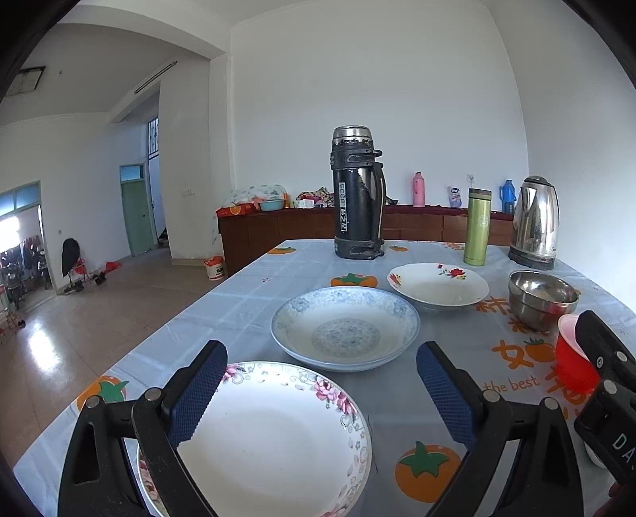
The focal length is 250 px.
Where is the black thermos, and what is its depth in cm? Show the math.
Pixel: (357, 195)
Opposite edges: (333, 194), (386, 191)
Size in the image = √((386 - 333)² + (194 - 191)²) = 53 px
Actual size ≈ 12.6 cm
Depth = focal length × actual size / size in the image = 250 × 12.6 / 53 = 59.4 cm
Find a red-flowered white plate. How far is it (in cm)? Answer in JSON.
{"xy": [437, 284], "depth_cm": 41.9}
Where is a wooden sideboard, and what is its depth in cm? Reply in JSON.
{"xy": [278, 226], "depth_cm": 247.8}
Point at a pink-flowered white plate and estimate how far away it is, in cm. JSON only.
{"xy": [274, 442], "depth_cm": 15.6}
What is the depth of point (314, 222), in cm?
236.6
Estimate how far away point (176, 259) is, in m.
3.586
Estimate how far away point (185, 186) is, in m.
3.088
